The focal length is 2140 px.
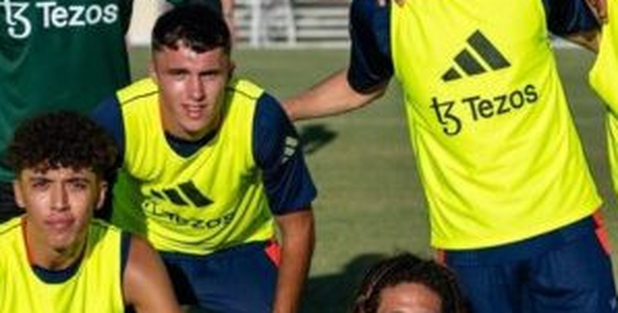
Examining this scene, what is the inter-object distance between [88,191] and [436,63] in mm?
1231

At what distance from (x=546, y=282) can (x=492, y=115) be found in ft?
1.86

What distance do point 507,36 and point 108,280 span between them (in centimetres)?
146

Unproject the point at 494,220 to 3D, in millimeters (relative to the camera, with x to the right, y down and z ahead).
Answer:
(586, 203, 6759)

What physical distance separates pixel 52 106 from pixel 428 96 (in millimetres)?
1284

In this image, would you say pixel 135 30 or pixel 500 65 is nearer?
pixel 500 65

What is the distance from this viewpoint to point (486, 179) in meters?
6.74

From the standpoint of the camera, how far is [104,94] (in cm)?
724

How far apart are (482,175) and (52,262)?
1.39m

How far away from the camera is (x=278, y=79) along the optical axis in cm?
2525

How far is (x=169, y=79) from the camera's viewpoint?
6.81 metres

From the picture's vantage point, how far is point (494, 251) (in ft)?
22.3

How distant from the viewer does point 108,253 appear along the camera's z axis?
6384 millimetres

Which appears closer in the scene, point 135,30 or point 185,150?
point 185,150

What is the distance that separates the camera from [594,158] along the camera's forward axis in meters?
17.4

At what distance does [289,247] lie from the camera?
7020 millimetres

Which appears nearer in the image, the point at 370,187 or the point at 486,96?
the point at 486,96

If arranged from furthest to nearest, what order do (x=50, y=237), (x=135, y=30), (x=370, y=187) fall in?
(x=135, y=30) > (x=370, y=187) > (x=50, y=237)

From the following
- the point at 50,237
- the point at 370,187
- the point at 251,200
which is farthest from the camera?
the point at 370,187

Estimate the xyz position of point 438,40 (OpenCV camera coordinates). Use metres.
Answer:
(0.41, -0.37, 6.74)

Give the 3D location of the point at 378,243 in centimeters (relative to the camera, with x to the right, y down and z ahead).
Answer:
(42, 53, 1294)

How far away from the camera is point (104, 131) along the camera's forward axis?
6.57 metres

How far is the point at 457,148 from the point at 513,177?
0.66ft
